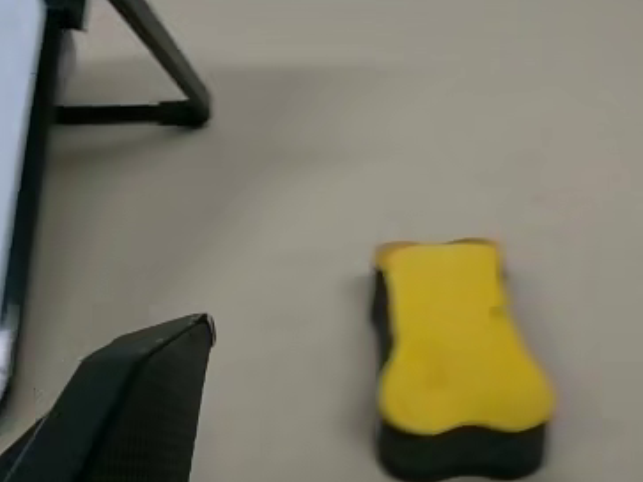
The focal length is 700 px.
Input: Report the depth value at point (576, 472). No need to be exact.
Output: 15 centimeters.
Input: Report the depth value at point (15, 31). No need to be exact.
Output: 20 centimeters.
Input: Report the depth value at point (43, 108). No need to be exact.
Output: 19 centimeters.
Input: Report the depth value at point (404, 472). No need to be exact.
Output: 15 centimeters.
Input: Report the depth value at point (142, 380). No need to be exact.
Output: 8 centimeters.
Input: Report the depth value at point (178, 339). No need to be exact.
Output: 9 centimeters.
